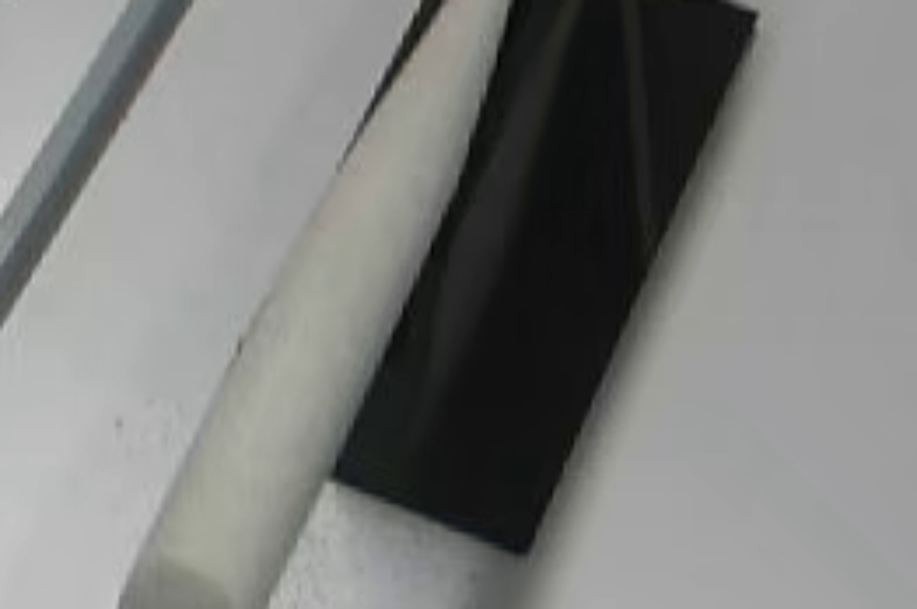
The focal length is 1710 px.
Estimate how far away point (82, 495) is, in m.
0.39
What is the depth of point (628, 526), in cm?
38.0
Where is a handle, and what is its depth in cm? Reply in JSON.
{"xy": [299, 376], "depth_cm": 23.6}
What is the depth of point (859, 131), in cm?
41.2
